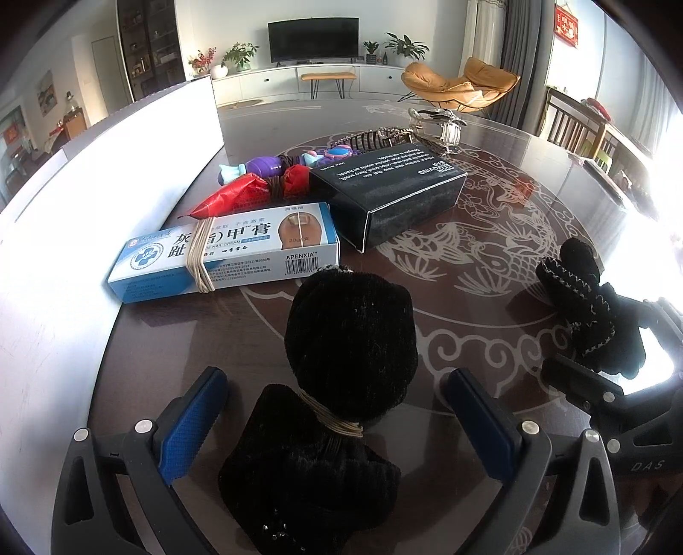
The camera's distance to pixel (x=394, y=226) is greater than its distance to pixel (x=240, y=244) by 1 inch.
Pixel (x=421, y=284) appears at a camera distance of 6 inches.
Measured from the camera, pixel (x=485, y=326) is 5 inches away.
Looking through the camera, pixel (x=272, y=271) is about 5 inches away.
